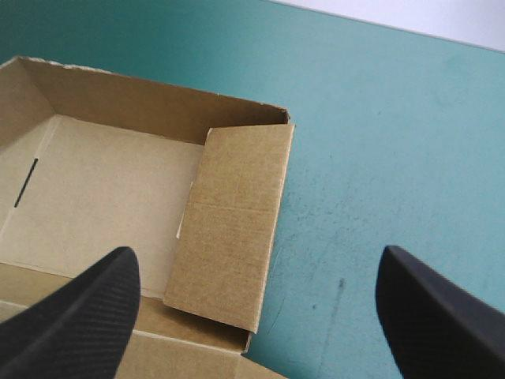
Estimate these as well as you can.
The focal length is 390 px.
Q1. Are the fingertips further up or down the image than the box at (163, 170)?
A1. The fingertips are further down in the image.

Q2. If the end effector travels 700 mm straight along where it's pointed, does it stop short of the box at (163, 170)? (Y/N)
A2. N.

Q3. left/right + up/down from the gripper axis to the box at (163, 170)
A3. Shift 0.104 m left and 0.085 m down.

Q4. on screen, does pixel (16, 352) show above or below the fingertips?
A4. Pixel (16, 352) appears below the fingertips in the frame.

